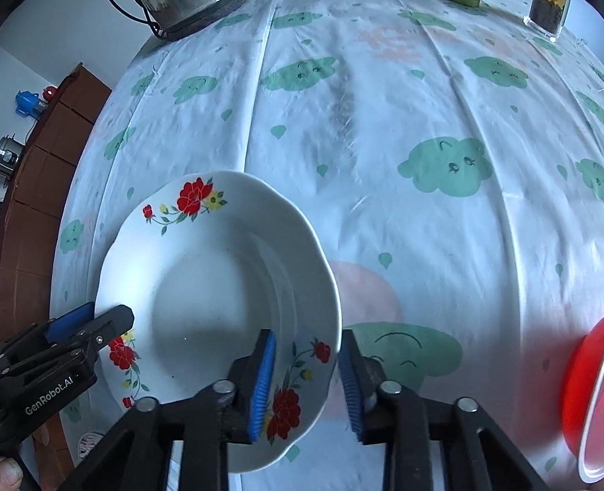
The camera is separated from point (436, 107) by 6.0 in.
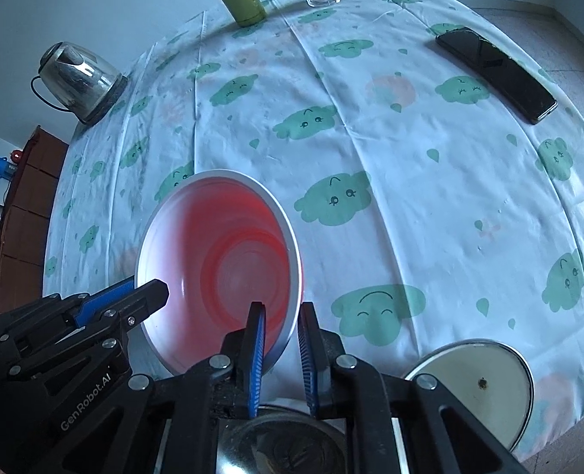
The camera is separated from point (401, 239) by 7.5 in.
